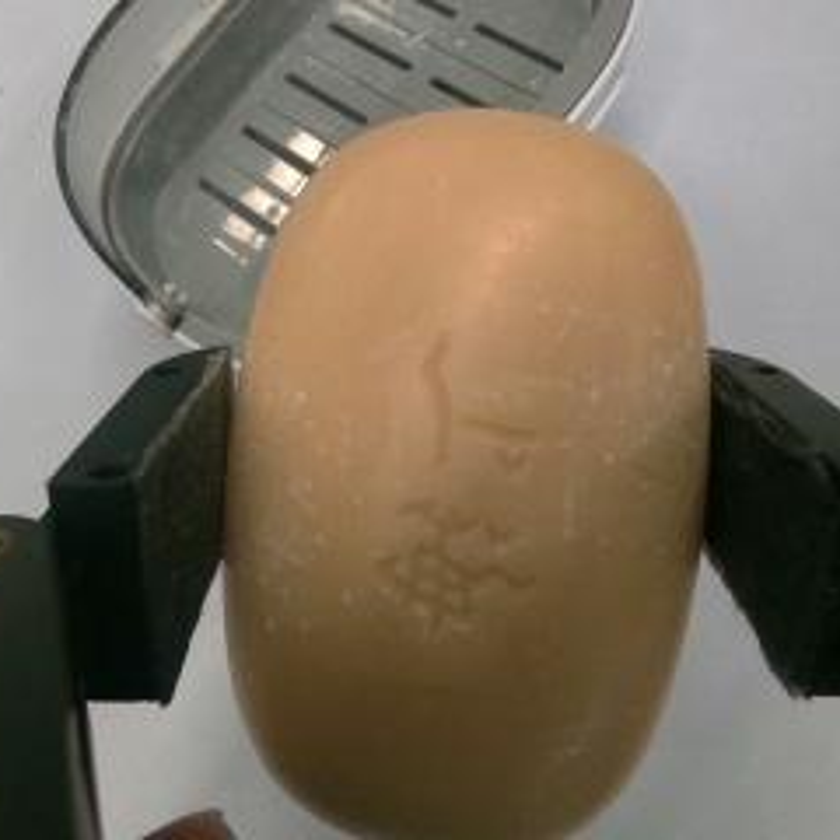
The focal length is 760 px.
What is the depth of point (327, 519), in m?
0.083
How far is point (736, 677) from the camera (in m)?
0.192
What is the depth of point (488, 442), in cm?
8.1
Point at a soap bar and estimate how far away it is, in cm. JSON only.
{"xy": [467, 446], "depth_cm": 8.1}
